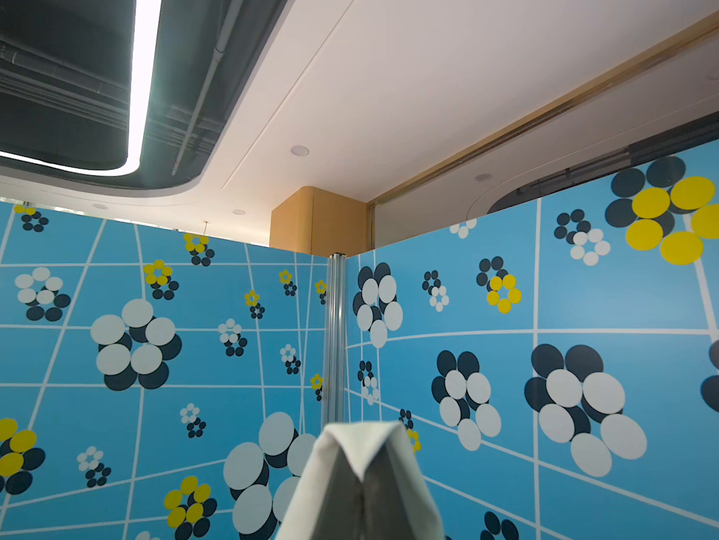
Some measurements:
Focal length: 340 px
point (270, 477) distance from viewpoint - 693 mm.
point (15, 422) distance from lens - 492 mm.
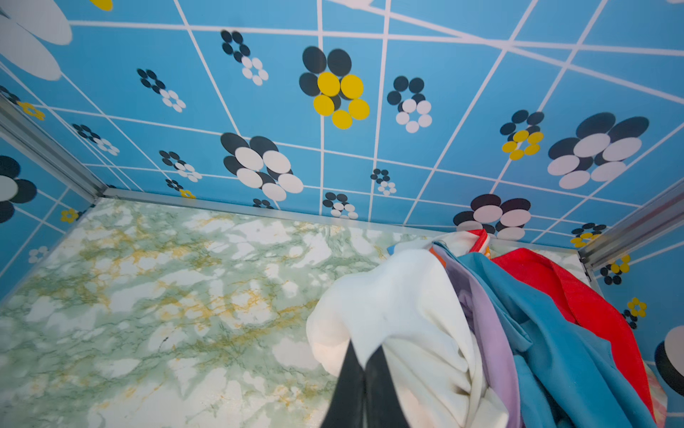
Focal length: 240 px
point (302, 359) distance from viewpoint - 395 mm.
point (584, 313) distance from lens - 383 mm.
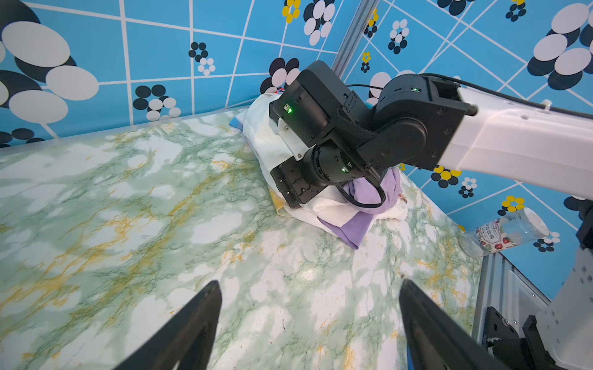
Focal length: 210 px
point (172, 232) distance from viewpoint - 320 mm.
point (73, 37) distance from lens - 293 mm.
